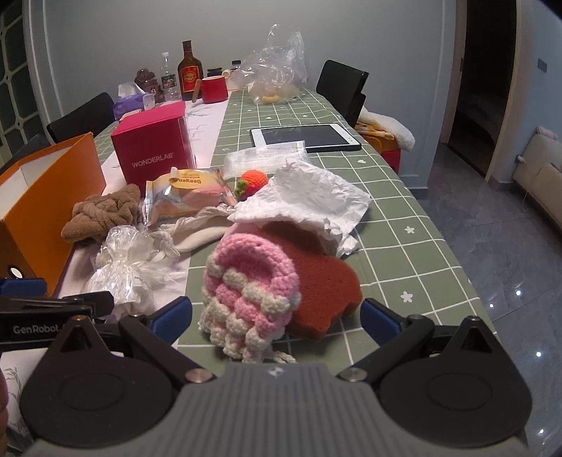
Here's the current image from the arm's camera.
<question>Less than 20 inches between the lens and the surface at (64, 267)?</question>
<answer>Yes.</answer>
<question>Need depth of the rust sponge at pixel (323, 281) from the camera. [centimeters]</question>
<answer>Its depth is about 22.2 centimeters.</answer>
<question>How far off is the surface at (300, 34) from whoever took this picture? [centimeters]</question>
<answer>86.3 centimeters from the camera.</answer>
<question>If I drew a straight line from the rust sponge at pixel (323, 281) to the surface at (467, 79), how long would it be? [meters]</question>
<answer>They're about 3.438 meters apart.</answer>
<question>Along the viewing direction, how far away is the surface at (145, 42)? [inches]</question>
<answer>Its depth is about 32.5 inches.</answer>
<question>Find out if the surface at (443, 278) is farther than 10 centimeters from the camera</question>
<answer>Yes.</answer>
